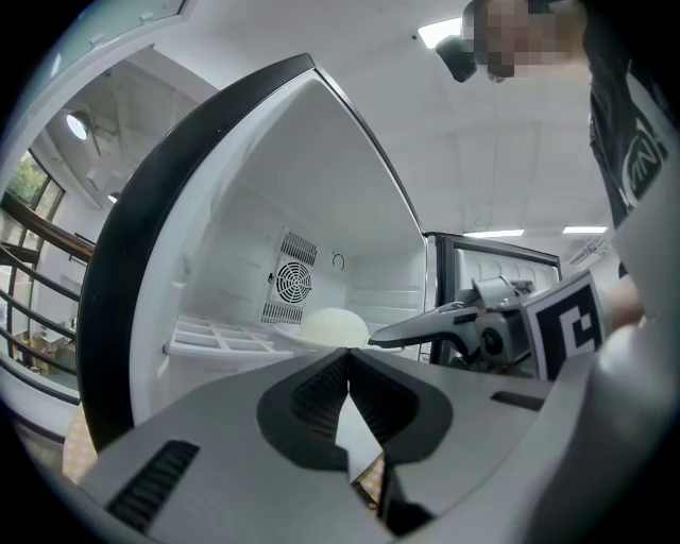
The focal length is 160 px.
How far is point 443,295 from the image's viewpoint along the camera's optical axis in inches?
11.52

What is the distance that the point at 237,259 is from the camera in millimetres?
230

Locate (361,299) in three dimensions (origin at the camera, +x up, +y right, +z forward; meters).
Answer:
(-0.070, 0.049, 0.402)

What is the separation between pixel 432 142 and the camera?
6.183 feet

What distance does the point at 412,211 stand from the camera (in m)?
0.271

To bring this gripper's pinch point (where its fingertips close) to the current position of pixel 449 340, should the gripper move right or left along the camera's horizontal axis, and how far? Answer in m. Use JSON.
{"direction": "right", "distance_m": 0.087}

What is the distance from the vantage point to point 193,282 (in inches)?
7.03

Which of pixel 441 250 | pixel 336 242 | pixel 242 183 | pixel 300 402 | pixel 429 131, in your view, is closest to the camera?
pixel 300 402

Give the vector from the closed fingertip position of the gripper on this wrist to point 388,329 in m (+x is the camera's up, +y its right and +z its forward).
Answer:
(-0.005, 0.038, 0.041)

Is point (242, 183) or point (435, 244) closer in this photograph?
point (242, 183)

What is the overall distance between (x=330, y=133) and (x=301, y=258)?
23.4cm

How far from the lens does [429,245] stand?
0.348 m

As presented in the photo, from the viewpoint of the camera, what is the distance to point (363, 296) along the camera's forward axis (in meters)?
0.401

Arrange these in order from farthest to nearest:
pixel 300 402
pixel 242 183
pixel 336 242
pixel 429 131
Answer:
pixel 429 131
pixel 336 242
pixel 242 183
pixel 300 402

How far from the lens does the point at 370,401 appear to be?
0.261 feet

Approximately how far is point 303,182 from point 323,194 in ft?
0.128

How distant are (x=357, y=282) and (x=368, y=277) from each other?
32 millimetres

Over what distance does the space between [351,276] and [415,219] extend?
0.747ft

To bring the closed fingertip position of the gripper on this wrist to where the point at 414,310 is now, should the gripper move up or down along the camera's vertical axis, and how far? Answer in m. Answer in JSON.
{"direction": "down", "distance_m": 0.029}

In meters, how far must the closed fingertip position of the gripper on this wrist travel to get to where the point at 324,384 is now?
0.038

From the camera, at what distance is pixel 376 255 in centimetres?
41.5

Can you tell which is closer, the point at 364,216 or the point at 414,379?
the point at 414,379

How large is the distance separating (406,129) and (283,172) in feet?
8.996

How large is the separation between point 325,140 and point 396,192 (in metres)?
0.127

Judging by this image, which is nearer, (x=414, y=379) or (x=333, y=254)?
(x=414, y=379)

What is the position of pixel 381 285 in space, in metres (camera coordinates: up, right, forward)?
(-0.033, 0.095, 0.381)

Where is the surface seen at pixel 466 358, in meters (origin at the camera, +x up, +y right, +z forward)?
(-0.074, 0.105, 0.106)
